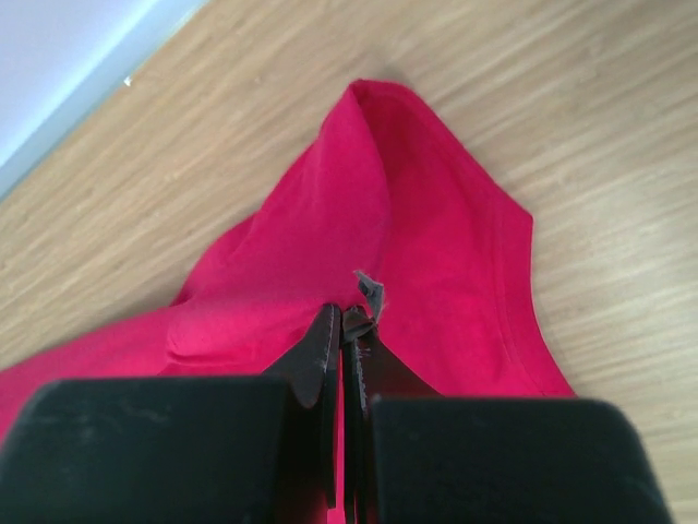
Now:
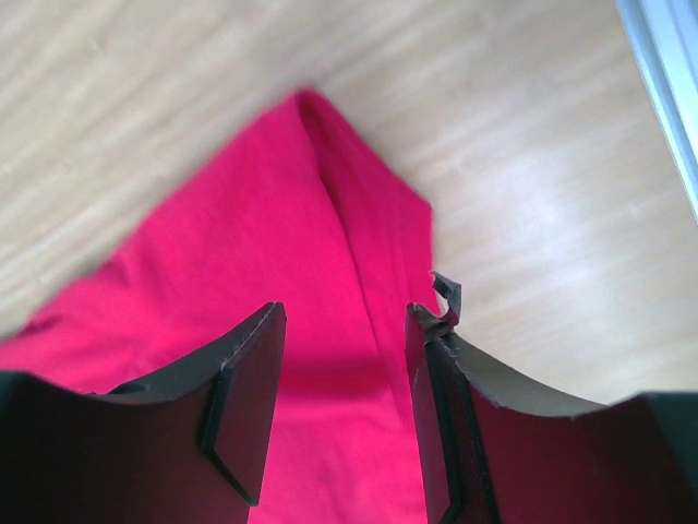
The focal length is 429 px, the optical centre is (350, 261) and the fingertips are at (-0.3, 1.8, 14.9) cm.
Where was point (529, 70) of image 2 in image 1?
[635, 94]
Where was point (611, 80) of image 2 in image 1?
out of view
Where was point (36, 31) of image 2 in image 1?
[215, 71]
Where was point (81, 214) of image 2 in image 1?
[225, 215]
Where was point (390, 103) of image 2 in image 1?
[498, 123]
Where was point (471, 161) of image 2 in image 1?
[574, 176]
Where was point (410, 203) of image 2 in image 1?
[511, 211]
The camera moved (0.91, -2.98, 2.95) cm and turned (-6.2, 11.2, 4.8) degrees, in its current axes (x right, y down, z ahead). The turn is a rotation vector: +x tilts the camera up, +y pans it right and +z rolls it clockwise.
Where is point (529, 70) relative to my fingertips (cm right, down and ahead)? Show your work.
Match in image 1: (635, 94)
Lens distortion: small
Corrected for the turn = (635, 94) rotated by (6.2, -11.2, -4.8) degrees = (522, 39)
Parallax in y = 39 - 70 = -31 px
Pixels from centre = 39 - 261 = -222 px
Depth = (focal length * move down - pixels from centre * move ahead) / parallax = (429 * (-2.98) - (-222) * 2.95) / (-31) = (-1278.42 - (-654.9)) / (-31) = -623.52 / (-31) = 20.1 cm
Right of the camera = (x - centre x) * depth / focal length = (529 - 350) * 20.1 / 429 = 8.4 cm
Down from the camera = (y - centre y) * depth / focal length = (70 - 261) * 20.1 / 429 = -8.9 cm
From the fingertips = (right, down, depth) - fingertips = (8.4, -8.9, 20.1) - (-0.3, 1.8, 14.9) = (8.7, -10.7, 5.2) cm
Between the fingers? no
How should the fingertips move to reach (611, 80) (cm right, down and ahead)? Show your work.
Match in image 1: out of view, so can't triangulate
Depth by eye: about 19.3 cm
Right of the camera: about 11.9 cm
Down from the camera: about -8.3 cm
From the fingertips = (right, down, depth) - fingertips = (11.9, -8.3, 19.3) - (-0.3, 1.8, 14.9) = (12.2, -10.1, 4.4) cm
Between the fingers? no
